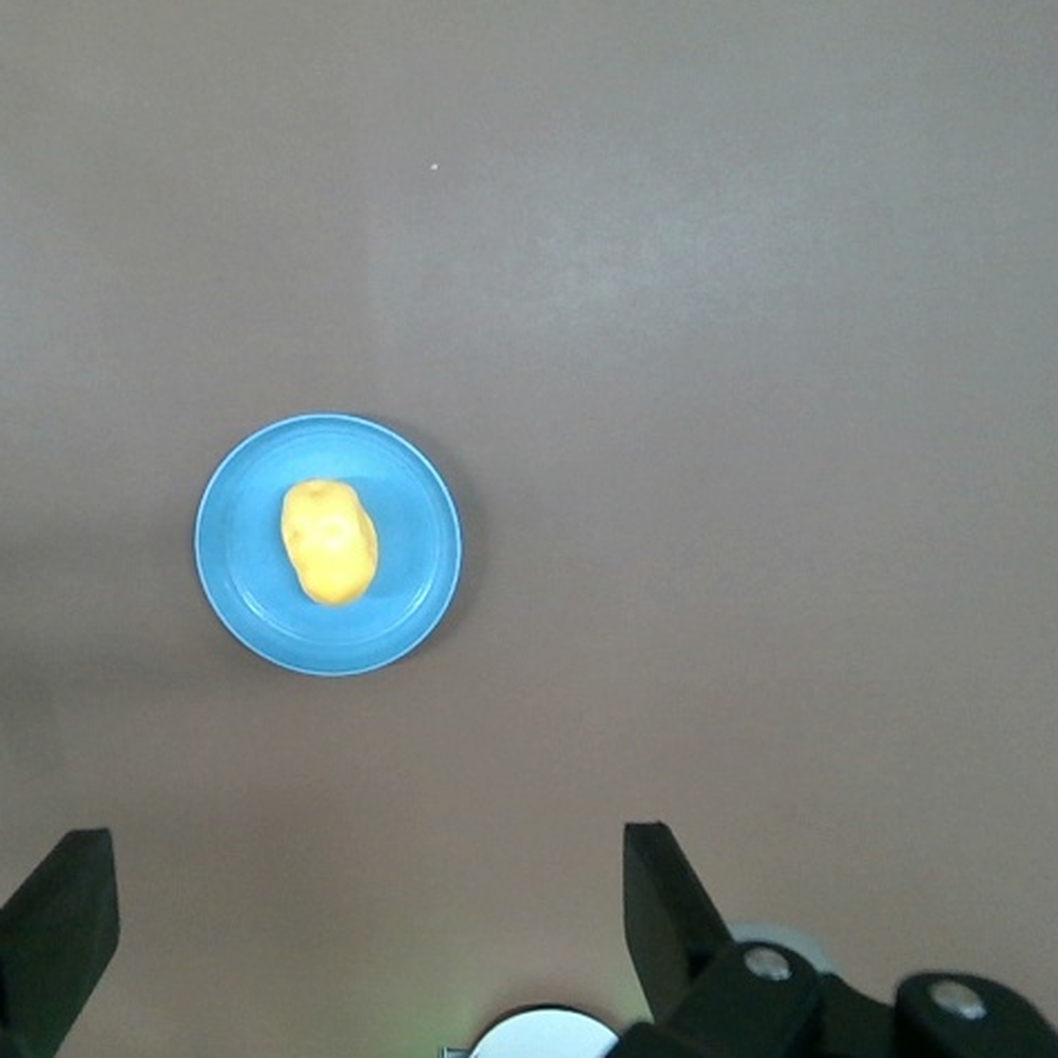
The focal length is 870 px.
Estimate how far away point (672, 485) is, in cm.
63.4
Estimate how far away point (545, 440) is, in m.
0.63
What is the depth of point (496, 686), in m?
0.67
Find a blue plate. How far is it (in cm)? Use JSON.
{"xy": [255, 594], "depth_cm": 65.2}
